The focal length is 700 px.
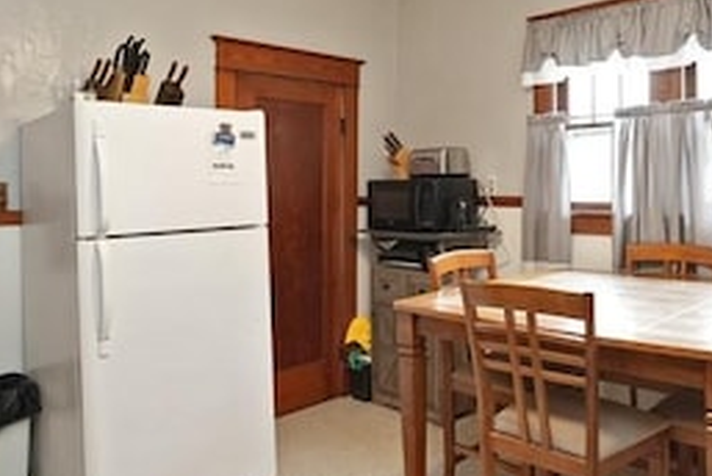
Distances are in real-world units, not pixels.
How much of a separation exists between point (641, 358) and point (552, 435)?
13.5 inches

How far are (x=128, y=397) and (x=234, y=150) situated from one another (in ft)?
3.26

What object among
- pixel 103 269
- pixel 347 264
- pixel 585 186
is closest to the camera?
pixel 103 269

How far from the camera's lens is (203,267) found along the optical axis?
8.97 feet

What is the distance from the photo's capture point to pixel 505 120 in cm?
380

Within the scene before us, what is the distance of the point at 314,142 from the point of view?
13.4ft

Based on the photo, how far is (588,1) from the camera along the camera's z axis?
338 centimetres

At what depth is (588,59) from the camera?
10.9ft

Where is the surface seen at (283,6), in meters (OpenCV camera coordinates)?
(-0.37, -1.28, 3.87)

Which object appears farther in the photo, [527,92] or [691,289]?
[527,92]

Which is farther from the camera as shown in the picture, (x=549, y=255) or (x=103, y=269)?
(x=549, y=255)

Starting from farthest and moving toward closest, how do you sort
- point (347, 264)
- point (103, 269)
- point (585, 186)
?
point (347, 264), point (585, 186), point (103, 269)

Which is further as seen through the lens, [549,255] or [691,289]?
[549,255]

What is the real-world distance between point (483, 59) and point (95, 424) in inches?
107

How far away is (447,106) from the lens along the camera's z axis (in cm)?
411

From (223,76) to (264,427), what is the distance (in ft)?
5.87

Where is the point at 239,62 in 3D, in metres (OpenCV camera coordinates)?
(-0.58, -0.92, 3.68)

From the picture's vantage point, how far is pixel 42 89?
306 cm

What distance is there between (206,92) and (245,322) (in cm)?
133

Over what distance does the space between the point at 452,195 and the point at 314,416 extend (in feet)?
4.78

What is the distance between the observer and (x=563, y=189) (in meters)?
3.46

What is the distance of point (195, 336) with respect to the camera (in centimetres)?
272

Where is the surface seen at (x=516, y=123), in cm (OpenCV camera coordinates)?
(91, -64, 374)
